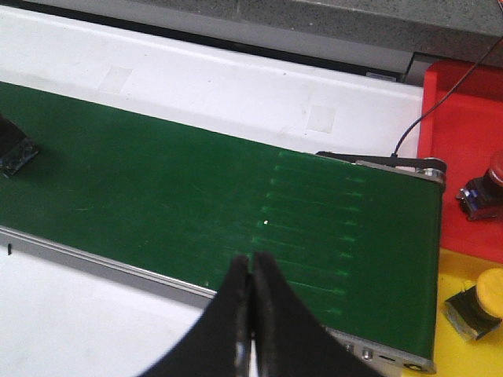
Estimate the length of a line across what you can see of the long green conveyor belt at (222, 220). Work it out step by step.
Physical size ≈ 36.9 cm
Edges: (18, 173), (436, 271)
Size in pixels = √((436 - 18)² + (271 - 173)²) = 429 px
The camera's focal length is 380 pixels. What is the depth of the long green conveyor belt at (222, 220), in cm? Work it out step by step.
Depth = focal length · physical size / size in pixels = 380 · 36.9 / 429 = 32.7 cm
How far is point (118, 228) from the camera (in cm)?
32.5
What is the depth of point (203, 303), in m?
0.349
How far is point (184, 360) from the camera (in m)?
0.064
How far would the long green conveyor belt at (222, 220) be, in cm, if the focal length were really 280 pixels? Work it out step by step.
Depth = focal length · physical size / size in pixels = 280 · 36.9 / 429 = 24.1 cm
